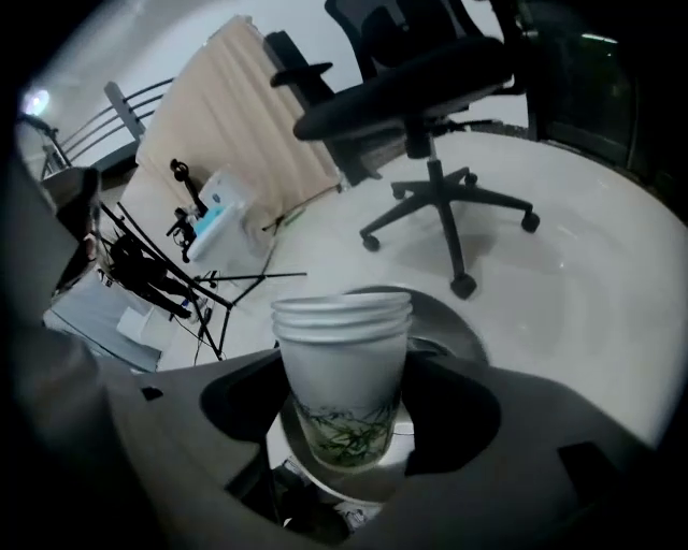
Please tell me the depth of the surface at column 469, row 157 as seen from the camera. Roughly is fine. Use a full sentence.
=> The surface at column 469, row 157 sits 0.74m from the camera.
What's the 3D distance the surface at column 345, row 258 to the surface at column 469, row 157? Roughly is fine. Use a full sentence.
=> Taking depth into account, the surface at column 345, row 258 and the surface at column 469, row 157 are 1.02m apart.
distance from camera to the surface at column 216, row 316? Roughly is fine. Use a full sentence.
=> The distance between the lens and the surface at column 216, row 316 is 1.12m.
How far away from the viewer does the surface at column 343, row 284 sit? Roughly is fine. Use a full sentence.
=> The camera is separated from the surface at column 343, row 284 by 0.63m.
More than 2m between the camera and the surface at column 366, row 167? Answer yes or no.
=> No.
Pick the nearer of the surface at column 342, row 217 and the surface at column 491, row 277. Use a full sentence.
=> Measured from the camera, the closer of the surface at column 342, row 217 and the surface at column 491, row 277 is the surface at column 491, row 277.
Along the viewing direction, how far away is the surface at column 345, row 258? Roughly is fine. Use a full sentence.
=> The surface at column 345, row 258 appears at a camera distance of 0.72m.
